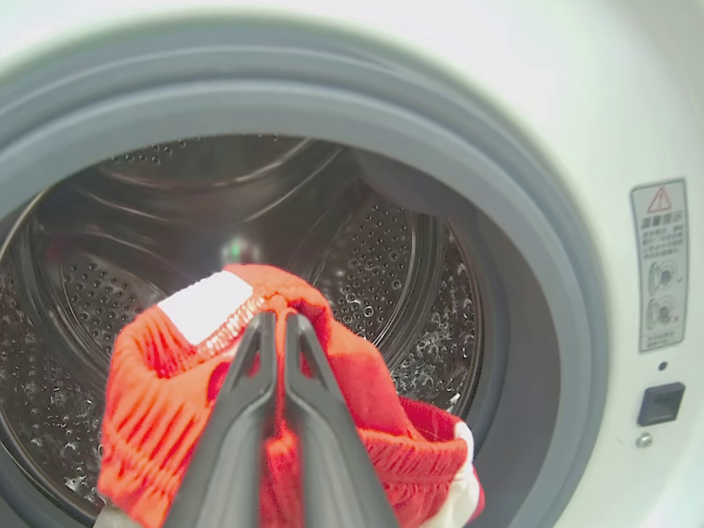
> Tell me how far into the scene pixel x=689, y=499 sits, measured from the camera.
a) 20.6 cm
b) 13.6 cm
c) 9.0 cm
a)
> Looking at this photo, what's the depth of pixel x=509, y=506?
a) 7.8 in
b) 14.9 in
a)
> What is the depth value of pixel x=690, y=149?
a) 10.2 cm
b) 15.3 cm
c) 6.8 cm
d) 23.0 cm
b)
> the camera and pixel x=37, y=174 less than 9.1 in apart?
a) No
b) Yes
b)
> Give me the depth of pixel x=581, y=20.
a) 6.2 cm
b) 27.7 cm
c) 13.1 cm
c)
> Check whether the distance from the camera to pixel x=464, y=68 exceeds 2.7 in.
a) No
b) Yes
b)
